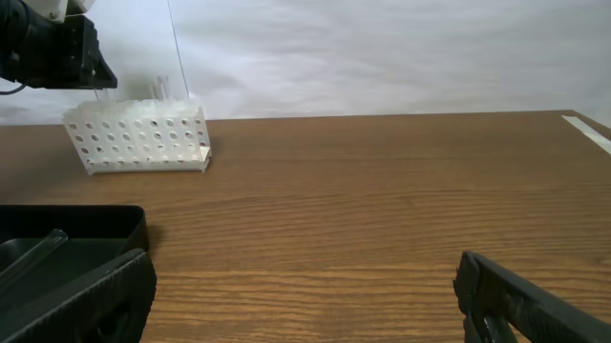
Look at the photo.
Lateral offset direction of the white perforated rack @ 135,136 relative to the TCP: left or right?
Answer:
That's left.
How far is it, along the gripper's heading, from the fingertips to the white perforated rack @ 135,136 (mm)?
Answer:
About 309 mm, forward only.
